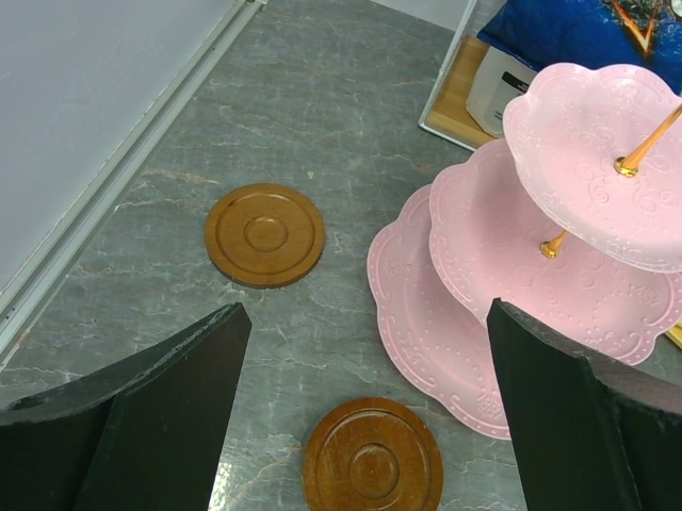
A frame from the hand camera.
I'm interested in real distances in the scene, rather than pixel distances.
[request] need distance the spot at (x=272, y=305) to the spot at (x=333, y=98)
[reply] ~26.8 centimetres.
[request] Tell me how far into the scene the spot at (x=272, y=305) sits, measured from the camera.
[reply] ~41.0 centimetres.
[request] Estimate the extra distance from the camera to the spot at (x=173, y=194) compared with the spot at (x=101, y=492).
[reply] ~38.1 centimetres.
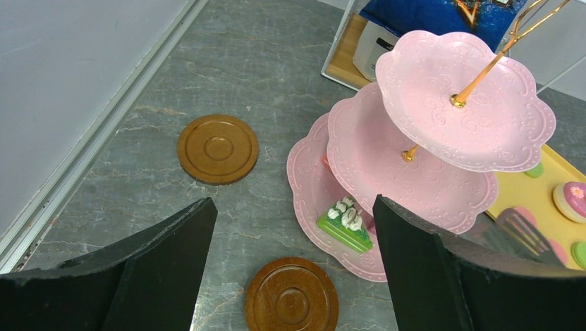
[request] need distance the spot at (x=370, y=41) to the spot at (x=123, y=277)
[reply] ~50.6 centimetres.
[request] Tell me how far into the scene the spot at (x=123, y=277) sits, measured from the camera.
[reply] ~6.9 centimetres.
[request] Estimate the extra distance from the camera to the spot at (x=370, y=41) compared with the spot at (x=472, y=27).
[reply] ~13.6 centimetres.
